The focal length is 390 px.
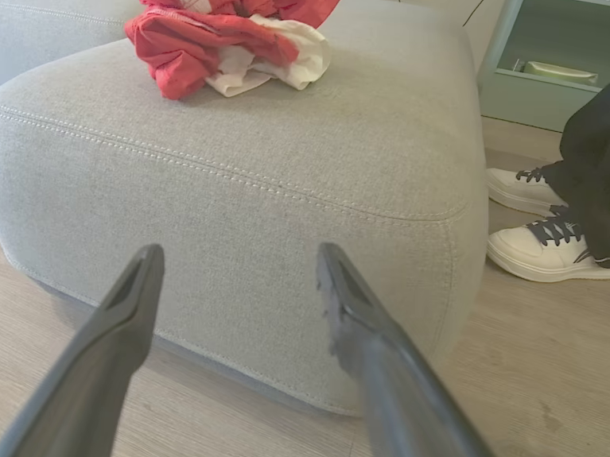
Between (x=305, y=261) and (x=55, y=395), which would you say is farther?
(x=305, y=261)

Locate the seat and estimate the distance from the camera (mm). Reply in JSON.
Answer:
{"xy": [238, 172], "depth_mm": 313}

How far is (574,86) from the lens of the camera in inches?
54.92

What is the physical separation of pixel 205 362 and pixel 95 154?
0.27m

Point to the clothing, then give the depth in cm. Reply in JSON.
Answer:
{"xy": [223, 29], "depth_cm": 33.1}

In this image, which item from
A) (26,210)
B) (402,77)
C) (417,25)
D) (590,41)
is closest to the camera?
(26,210)

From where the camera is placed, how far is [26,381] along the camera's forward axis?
0.46 meters

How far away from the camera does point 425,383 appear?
7.0 cm

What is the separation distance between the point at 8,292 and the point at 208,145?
48.3cm

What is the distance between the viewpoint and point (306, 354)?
0.36 metres

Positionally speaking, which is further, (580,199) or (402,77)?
(580,199)

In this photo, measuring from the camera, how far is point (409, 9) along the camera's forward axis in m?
0.95

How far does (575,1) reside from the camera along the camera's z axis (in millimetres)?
1302

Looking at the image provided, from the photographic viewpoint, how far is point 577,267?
0.81m

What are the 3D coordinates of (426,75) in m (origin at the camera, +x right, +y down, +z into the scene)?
(0.148, -0.189, 0.494)

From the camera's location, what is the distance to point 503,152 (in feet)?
4.19

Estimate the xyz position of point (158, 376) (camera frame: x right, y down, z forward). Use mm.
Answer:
(-196, 199, 507)

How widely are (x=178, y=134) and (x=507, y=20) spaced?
4.707 ft

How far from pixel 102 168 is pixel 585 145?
87.7 cm
